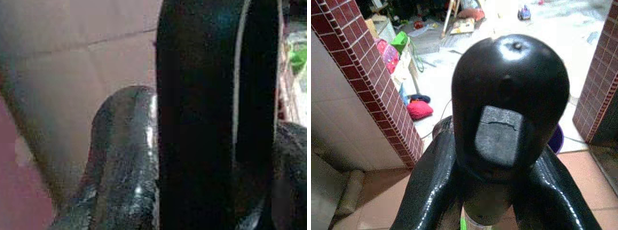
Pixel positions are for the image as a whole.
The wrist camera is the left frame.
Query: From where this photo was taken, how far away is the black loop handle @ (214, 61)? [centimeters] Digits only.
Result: 6.2
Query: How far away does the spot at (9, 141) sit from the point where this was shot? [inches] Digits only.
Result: 24.6
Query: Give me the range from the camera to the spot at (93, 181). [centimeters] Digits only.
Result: 7.0
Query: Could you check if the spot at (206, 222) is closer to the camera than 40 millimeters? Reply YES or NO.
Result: NO
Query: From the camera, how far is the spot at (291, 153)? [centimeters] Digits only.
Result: 7.3
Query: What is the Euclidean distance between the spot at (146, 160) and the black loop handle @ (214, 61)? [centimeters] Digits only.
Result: 1.9
